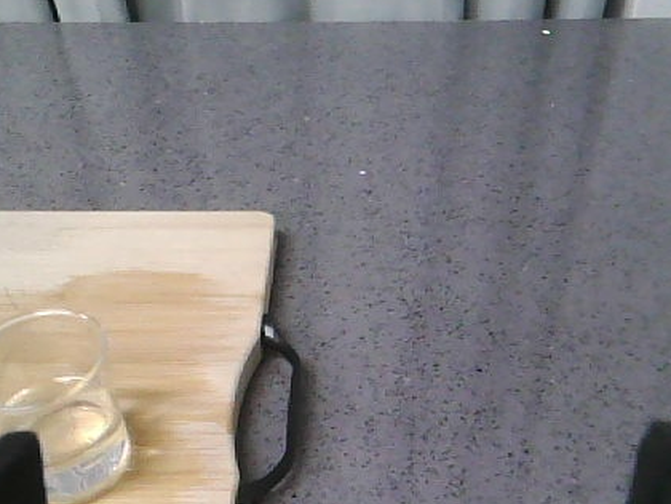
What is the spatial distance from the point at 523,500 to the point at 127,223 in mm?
258

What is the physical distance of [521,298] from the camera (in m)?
0.41

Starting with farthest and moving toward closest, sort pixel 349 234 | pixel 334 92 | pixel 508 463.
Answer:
pixel 334 92 → pixel 349 234 → pixel 508 463

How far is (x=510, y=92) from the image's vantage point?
59.3 cm

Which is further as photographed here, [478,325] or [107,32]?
[107,32]

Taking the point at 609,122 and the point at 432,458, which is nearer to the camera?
the point at 432,458

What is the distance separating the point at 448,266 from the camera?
0.43 m

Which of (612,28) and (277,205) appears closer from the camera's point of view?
(277,205)

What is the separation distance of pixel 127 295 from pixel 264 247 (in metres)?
0.07

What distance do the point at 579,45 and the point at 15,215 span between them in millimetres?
459

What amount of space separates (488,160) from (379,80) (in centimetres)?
13.6

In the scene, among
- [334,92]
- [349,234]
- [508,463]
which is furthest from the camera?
[334,92]

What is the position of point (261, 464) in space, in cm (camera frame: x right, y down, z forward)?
(-3.1, 9.0, 32.9)

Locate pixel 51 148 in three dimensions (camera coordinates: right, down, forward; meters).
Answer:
(-0.193, -0.071, 0.541)

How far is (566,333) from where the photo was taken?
389 mm

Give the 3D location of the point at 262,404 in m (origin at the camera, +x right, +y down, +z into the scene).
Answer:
(-0.033, 0.069, 0.357)

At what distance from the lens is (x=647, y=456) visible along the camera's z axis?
0.364 ft

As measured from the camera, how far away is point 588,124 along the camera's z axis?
0.55 meters

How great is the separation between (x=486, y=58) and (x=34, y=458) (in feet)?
1.91

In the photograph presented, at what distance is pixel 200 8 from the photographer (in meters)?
0.70

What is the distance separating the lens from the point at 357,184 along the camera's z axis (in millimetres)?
500

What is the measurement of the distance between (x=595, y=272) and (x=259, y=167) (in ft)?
0.73

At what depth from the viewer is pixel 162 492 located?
0.989 feet
